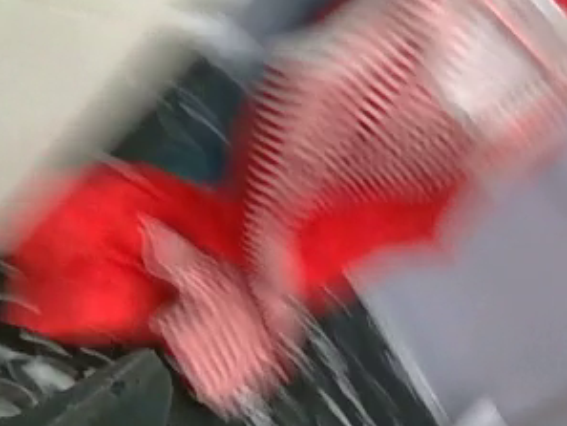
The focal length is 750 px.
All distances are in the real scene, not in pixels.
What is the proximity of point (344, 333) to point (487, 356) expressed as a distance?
0.209m

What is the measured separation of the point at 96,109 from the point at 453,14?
0.246 metres

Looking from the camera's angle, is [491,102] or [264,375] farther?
[264,375]

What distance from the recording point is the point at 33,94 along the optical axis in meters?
0.452

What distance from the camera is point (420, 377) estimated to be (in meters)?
0.890

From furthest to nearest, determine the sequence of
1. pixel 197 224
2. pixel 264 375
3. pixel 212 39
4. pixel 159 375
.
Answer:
pixel 212 39, pixel 264 375, pixel 197 224, pixel 159 375

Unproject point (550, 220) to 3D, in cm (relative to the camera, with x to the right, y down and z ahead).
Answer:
(31.4, 0.8, 84.5)

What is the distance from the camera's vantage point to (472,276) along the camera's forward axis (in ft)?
2.965

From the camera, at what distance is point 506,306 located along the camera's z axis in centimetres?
88.1

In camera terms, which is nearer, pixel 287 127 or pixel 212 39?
pixel 287 127

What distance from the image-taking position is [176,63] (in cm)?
88.4

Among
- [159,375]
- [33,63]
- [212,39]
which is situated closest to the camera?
[159,375]

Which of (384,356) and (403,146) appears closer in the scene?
(403,146)

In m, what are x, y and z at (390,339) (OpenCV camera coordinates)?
(0.128, 0.150, 0.874)

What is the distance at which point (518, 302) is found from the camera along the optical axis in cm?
87.3

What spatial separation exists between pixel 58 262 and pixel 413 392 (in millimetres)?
456

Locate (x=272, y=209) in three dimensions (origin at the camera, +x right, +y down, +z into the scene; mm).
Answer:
(-8, -2, 595)

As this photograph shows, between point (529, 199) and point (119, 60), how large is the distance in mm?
562

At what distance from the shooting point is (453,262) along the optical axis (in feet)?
3.005

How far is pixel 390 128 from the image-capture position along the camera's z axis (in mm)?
602

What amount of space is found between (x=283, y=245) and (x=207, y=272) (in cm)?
6.8

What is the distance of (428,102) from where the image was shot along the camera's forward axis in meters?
0.587

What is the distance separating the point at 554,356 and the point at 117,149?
1.784ft
